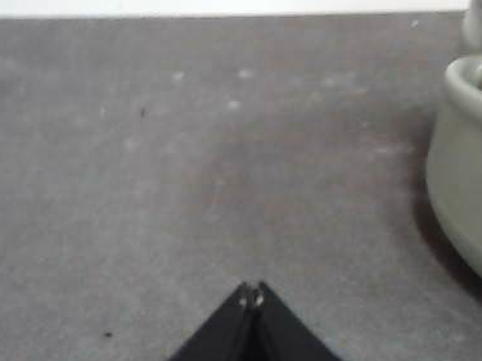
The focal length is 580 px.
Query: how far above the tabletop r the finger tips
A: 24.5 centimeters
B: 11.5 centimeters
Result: B
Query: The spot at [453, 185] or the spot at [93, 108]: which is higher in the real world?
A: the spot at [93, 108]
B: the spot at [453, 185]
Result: B
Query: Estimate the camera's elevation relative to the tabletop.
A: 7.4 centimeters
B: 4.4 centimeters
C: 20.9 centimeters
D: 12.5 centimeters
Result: C
